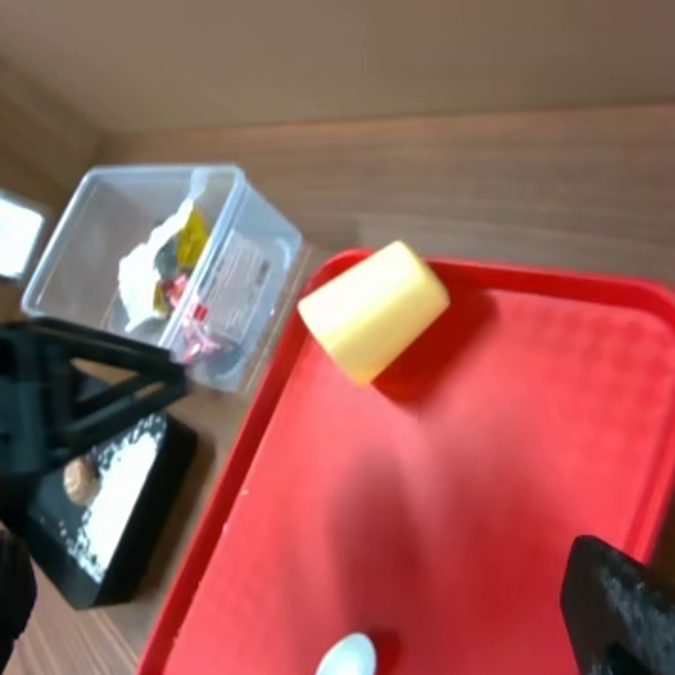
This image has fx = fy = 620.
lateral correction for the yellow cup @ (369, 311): right
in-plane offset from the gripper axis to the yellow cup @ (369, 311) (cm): 4.9 to the right; 7.7 down
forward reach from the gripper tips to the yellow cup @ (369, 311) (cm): 29.7
